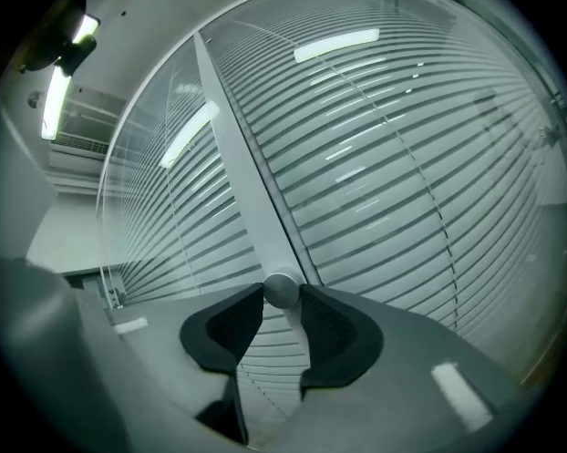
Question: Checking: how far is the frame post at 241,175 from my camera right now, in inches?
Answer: approximately 5.0 in

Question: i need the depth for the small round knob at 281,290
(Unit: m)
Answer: approximately 0.101 m

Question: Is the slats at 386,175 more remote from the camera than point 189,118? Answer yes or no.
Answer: no

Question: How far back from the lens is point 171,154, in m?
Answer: approximately 0.219 m

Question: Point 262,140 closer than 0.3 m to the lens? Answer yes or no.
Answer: yes

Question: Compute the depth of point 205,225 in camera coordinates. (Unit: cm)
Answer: approximately 18.5 cm

